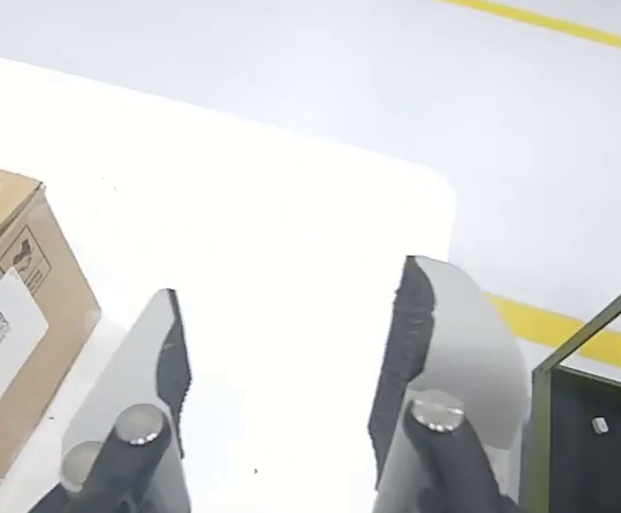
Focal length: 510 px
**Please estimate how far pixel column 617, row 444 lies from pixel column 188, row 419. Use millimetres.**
roughly 883 mm

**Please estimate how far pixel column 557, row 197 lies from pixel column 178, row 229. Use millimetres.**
roughly 1299 mm

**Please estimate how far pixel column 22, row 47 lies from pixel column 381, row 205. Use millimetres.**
roughly 1609 mm

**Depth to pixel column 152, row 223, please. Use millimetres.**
516 mm from the camera.

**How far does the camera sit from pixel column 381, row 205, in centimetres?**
It's 55.8 cm away.

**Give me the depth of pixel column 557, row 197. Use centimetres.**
About 148.9 cm from the camera.

